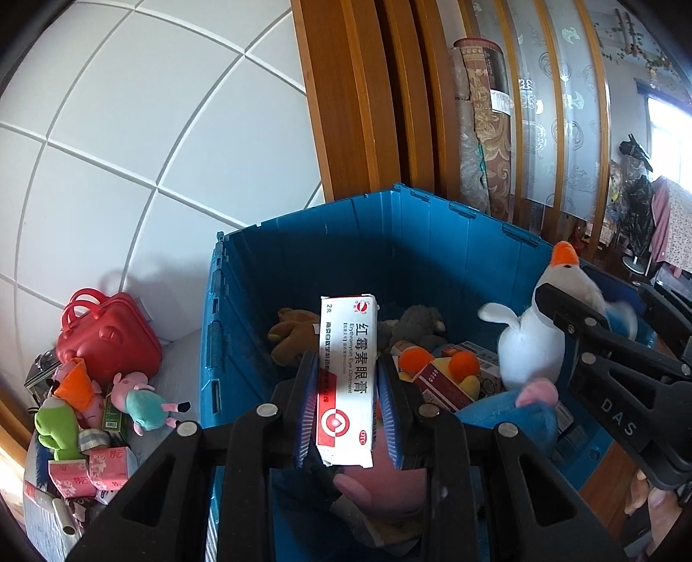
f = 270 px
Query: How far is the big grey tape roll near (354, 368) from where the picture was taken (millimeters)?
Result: Not in view
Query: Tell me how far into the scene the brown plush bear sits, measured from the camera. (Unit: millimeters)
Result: 397 millimetres
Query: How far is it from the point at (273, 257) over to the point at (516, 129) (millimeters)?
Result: 1120 millimetres
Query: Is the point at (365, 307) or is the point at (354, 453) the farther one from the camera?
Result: The point at (365, 307)
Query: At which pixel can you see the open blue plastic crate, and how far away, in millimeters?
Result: (302, 259), 545 millimetres
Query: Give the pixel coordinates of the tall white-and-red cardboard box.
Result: (346, 381)
